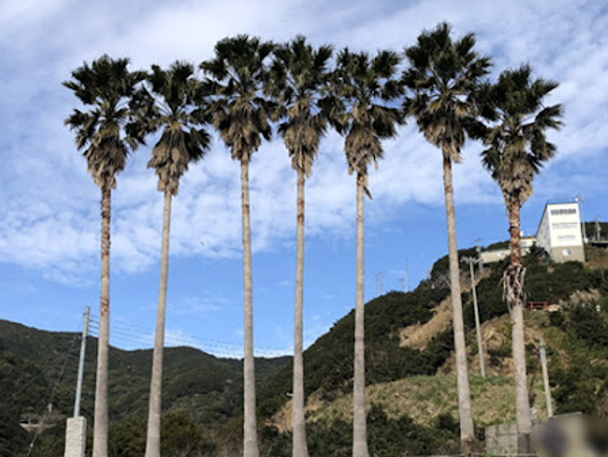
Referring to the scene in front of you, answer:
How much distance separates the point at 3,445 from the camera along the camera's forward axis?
59.5 m

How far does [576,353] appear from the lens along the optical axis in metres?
67.1

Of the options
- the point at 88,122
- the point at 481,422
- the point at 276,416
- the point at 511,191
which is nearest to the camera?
the point at 511,191

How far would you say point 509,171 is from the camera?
2792cm

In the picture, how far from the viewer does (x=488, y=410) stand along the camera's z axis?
52005mm

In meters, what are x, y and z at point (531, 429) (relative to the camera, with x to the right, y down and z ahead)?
(8.11, 7.13, 22.96)

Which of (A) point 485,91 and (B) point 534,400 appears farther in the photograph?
(B) point 534,400

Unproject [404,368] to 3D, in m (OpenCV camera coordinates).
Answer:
(11.92, 16.55, 77.32)

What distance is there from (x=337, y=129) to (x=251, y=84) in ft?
15.6

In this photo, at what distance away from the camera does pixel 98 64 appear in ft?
108

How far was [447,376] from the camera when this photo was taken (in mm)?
64447

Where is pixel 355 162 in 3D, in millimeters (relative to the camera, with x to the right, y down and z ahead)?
(2443, -3136, 31076)

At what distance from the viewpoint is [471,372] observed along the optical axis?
2805 inches

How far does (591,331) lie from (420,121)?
50094 millimetres

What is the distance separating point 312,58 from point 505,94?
9220 millimetres

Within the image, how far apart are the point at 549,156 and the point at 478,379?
35757mm

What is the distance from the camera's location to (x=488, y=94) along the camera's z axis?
29190mm

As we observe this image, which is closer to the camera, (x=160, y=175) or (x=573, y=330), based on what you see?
(x=160, y=175)

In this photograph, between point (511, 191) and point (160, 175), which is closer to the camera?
point (511, 191)

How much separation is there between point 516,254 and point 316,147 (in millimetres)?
10734

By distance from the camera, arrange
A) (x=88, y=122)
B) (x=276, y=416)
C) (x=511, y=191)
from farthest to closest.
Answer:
(x=276, y=416), (x=88, y=122), (x=511, y=191)

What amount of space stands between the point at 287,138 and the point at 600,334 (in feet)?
169

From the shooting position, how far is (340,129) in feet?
105
